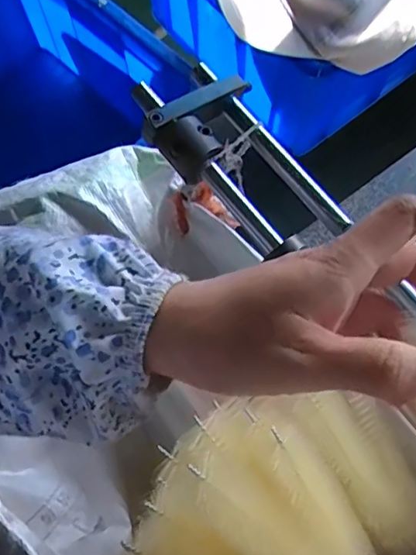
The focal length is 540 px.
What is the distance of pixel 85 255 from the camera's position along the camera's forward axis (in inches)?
8.43

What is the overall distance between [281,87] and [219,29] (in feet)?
0.53

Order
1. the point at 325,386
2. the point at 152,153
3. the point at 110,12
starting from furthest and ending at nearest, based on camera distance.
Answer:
the point at 110,12, the point at 152,153, the point at 325,386

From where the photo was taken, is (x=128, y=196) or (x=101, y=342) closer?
(x=101, y=342)

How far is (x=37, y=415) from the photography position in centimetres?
21.9

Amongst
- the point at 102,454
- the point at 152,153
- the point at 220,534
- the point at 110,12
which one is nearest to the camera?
the point at 220,534

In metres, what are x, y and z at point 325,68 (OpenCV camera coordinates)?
(0.150, -0.267, 0.690)

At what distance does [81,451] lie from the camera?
475 mm

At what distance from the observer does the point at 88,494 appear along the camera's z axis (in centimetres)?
46.4

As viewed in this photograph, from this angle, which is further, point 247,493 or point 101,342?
point 247,493

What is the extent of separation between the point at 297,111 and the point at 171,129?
1.722 feet

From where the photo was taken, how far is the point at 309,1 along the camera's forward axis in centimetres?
64.9

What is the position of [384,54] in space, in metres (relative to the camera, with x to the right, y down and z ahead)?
(0.218, -0.275, 0.670)

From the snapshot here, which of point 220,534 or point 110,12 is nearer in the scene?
point 220,534

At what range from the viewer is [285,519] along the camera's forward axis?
0.905 feet

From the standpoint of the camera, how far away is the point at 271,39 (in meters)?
0.66

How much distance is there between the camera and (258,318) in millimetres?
191

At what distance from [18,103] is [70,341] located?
0.93 meters

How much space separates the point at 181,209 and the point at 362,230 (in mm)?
290

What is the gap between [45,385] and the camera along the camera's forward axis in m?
0.22

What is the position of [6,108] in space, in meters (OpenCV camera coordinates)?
(-0.374, -0.314, 0.985)

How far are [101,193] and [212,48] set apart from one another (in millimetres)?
545

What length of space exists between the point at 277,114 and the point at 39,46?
1.595ft
